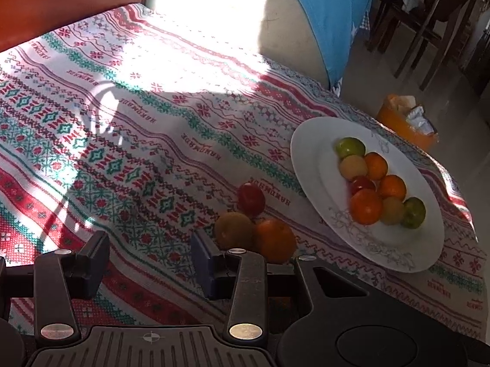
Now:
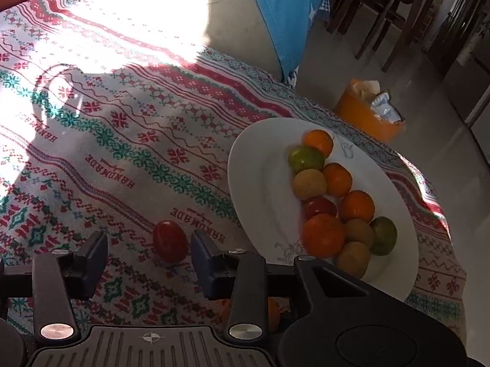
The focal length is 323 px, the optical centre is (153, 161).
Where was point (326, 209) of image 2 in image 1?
[367, 186]
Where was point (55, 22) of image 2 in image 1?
[137, 30]
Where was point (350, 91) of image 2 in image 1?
[387, 105]
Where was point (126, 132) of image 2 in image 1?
[209, 120]
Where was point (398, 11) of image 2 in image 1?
[435, 29]
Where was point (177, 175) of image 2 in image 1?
[251, 154]
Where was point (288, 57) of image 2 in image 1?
[334, 69]
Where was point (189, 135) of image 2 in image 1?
[258, 126]
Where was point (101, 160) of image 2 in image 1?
[192, 139]
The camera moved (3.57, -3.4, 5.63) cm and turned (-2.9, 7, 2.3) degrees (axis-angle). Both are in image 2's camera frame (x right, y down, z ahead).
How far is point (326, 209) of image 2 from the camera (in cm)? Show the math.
In image 1: (367, 186)
Lens distortion: too large to triangulate
Estimated depth ~ 21.5 cm
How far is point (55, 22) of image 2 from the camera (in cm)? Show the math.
In image 1: (137, 30)
Lens distortion: too large to triangulate
Estimated depth ~ 34.3 cm
